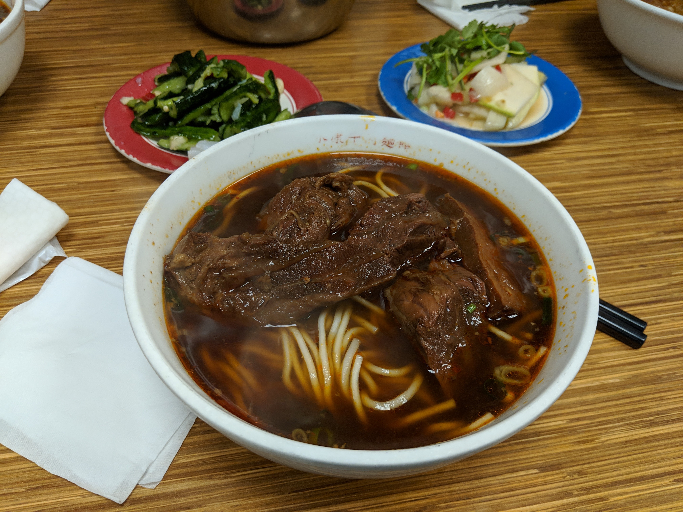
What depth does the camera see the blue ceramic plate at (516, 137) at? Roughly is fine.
About 40 cm

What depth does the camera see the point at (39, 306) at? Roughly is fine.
About 29 cm

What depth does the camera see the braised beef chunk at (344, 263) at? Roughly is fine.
About 29 cm

